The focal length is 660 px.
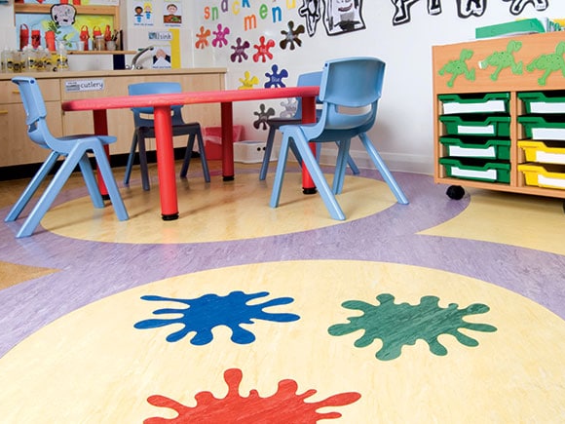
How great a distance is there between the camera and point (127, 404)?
1372 mm

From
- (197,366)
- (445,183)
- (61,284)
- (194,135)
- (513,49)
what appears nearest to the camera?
(197,366)

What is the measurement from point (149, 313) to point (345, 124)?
5.45ft

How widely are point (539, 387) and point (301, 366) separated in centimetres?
51

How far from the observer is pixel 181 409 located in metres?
1.34

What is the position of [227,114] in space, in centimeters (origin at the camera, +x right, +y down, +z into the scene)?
(-37, -65, 439)

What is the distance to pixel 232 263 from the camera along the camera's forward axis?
7.95ft

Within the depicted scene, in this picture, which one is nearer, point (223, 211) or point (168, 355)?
point (168, 355)

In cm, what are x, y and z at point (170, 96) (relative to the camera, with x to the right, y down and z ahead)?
(-52, -54, 308)

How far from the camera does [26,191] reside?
11.2 feet

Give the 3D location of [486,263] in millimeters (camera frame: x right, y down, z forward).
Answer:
(712, 180, 2291)

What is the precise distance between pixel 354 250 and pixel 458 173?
3.74 ft

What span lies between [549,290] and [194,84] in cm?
450

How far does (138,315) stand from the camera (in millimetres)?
1905

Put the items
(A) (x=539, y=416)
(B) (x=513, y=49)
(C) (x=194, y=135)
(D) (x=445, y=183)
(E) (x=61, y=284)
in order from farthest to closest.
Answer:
(C) (x=194, y=135), (D) (x=445, y=183), (B) (x=513, y=49), (E) (x=61, y=284), (A) (x=539, y=416)

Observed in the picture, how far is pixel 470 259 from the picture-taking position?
235 centimetres

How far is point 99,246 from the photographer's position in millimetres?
2771

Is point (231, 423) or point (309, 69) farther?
point (309, 69)

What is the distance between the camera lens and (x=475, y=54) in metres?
3.21

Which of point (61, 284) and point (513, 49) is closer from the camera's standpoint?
point (61, 284)

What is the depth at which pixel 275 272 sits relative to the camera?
2.28 metres

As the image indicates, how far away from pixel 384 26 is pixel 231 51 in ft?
6.44

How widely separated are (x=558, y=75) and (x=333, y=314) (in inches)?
68.7
